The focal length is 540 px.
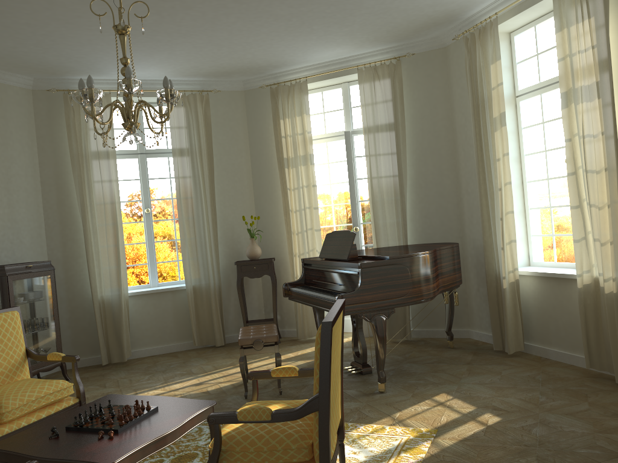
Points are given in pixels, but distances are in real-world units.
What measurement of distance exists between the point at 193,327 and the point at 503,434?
443 centimetres

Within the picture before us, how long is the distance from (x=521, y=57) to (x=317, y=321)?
3595mm

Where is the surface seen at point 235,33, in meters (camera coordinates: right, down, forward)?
(-0.77, -2.09, 5.63)

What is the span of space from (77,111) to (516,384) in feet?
19.0

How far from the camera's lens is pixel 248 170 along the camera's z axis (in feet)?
24.7

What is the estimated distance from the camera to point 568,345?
5031mm

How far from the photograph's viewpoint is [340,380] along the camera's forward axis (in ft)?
9.72

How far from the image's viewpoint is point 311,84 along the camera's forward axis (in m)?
7.16

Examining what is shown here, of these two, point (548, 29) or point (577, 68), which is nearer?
point (577, 68)

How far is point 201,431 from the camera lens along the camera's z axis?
412 cm

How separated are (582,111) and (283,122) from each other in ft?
12.2

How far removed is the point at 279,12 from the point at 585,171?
3.15m

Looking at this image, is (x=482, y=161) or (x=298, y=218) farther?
(x=298, y=218)

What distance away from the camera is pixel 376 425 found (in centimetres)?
393

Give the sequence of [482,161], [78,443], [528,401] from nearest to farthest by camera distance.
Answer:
[78,443]
[528,401]
[482,161]

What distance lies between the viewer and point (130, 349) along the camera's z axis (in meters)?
6.75

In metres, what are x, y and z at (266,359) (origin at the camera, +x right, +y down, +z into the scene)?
(-0.50, 1.50, 6.28)

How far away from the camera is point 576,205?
4.59 meters

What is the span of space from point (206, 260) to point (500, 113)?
4.02 meters

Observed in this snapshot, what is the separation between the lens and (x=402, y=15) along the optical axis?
5.56 meters

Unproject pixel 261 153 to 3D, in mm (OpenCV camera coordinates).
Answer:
(-661, -1091, 7470)

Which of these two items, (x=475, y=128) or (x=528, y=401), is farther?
(x=475, y=128)

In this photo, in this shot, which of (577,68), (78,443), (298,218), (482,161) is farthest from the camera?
(298,218)
